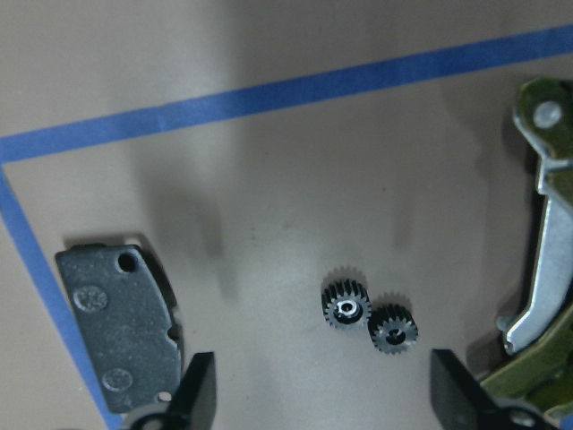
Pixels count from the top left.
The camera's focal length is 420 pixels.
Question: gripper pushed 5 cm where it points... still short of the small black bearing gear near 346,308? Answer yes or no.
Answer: no

